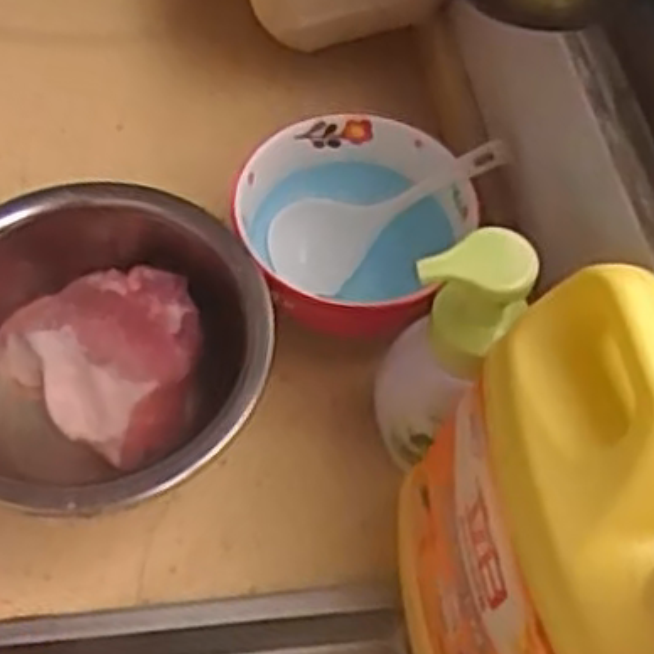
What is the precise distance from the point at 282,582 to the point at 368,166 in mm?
261

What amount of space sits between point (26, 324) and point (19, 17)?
41.5cm

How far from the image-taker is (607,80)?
51.3 cm

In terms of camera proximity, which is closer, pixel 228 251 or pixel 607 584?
pixel 607 584

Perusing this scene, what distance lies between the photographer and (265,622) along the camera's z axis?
57.8cm

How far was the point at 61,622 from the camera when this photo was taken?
0.565 metres

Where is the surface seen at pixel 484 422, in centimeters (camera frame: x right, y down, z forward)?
(6.5, 3.8, 46.6)

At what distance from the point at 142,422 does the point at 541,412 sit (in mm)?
226

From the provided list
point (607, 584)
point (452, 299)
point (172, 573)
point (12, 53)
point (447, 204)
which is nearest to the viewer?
point (607, 584)

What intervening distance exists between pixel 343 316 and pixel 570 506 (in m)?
0.212

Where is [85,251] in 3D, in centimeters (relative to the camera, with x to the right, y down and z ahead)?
(-14.8, -4.6, 65.5)

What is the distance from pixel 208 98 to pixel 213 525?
0.353 m

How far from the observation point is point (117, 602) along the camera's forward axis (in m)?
0.579

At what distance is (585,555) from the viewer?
1.325 ft

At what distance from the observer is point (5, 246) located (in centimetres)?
64.7

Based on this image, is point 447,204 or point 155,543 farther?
point 447,204

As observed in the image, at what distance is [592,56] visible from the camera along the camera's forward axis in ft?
1.679

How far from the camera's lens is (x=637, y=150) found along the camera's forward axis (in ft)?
1.632

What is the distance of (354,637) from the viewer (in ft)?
1.923

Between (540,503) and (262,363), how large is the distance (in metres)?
0.183

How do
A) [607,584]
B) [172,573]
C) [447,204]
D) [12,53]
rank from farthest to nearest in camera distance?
[12,53] > [447,204] > [172,573] > [607,584]

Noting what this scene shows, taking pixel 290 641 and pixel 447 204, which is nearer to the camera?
pixel 290 641

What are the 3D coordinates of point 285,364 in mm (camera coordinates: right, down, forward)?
(-25, 22, 654)
